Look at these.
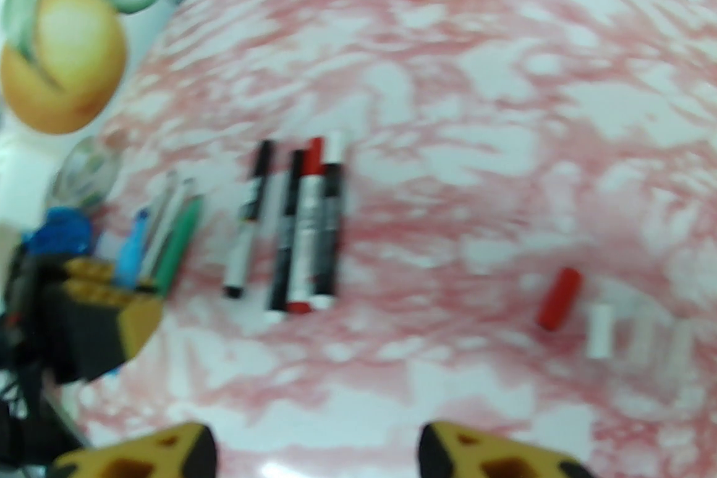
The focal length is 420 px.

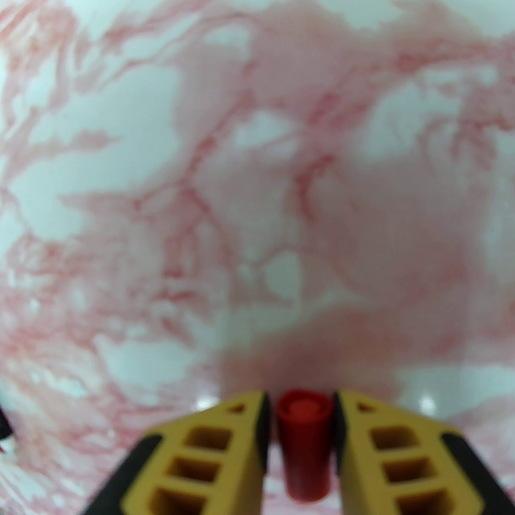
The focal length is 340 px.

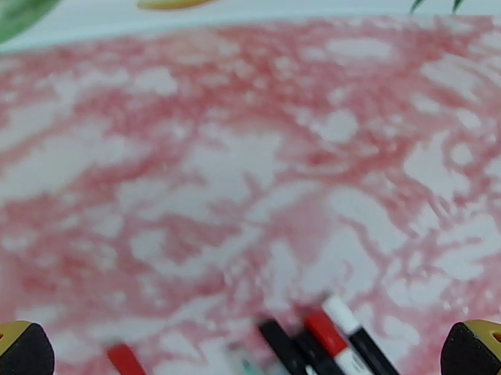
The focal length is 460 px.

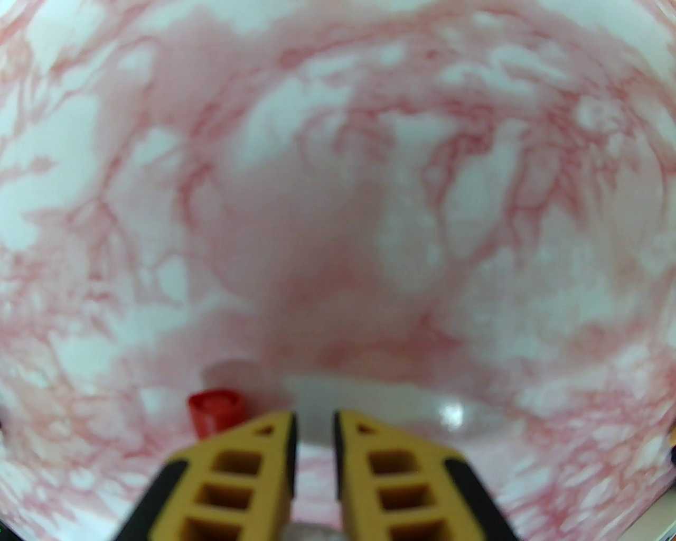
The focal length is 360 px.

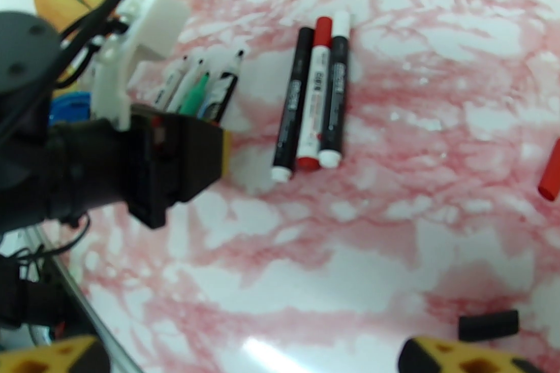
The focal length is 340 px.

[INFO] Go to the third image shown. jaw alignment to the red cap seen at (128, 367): 7.0cm left, then 18.7cm down.
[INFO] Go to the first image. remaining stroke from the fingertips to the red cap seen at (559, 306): 11.0cm.
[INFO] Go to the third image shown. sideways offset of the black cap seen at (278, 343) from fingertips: 3.5cm right.
